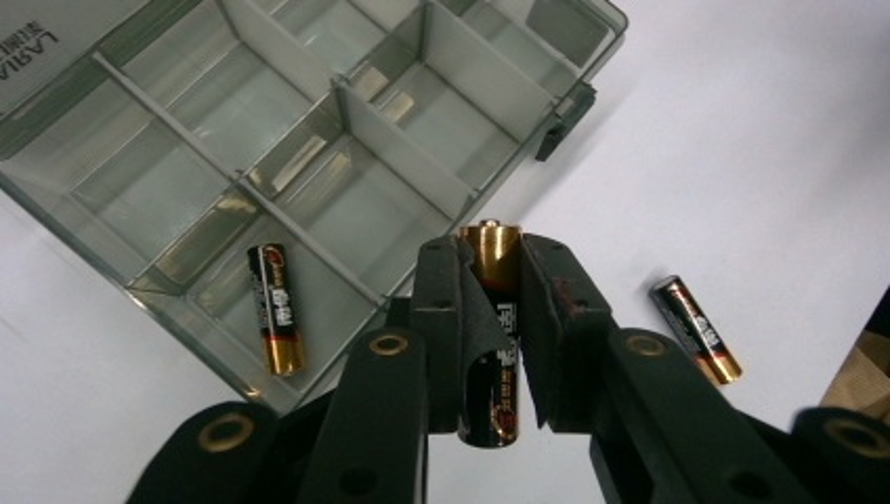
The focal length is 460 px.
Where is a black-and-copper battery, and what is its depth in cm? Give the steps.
Position in the image: (672, 297)
Endpoints: (662, 282), (728, 381)
Apparent size = √((728 − 662)² + (381 − 282)²) = 119 px
Physical size ≈ 4.9 cm
Depth = focal length × physical size ÷ apparent size = 460 × 4.9 ÷ 119 = 18.9 cm
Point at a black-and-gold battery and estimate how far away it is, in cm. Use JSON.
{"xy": [490, 418], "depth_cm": 8.8}
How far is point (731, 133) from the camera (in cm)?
22.6
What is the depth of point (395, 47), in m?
0.175
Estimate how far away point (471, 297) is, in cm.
8.7
